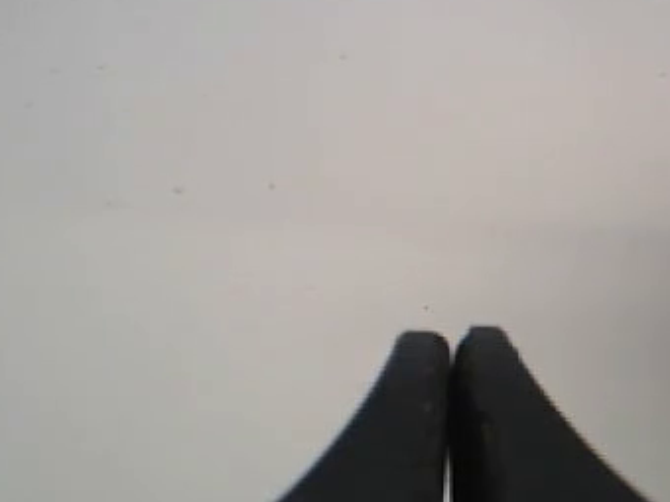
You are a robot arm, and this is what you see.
distance camera the point at (639, 319)
Answer:
About 38.4 cm
How much distance separates the camera from the point at (158, 367)?
Answer:
About 37.2 cm
Say the depth of the point at (249, 471).
Answer:
About 33.3 cm
Please report the distance between the lens and the point at (631, 262).
Answer:
About 41.3 cm
From where this photo was taken, how far away is the point at (73, 62)?
Answer:
About 56.0 cm
Say the depth of the point at (20, 126).
Answer:
About 50.7 cm
